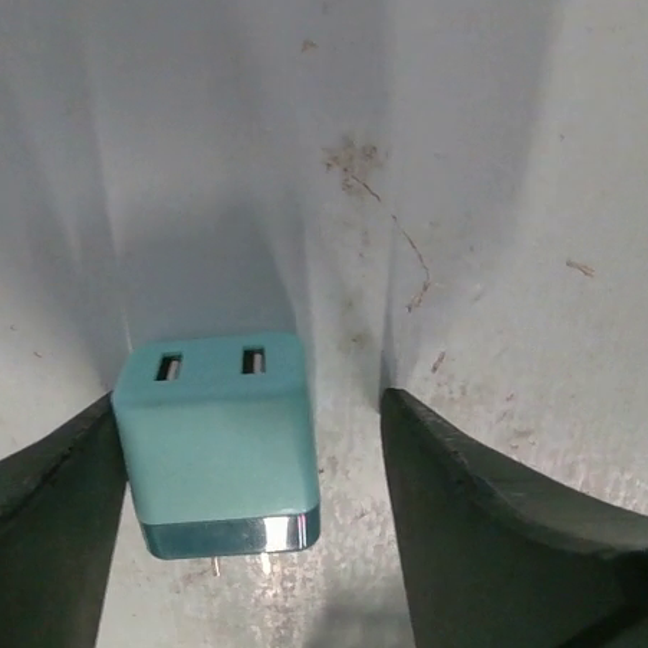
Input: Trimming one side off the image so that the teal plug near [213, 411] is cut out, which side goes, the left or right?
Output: Left.
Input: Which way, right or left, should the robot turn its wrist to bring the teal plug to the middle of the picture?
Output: Left.
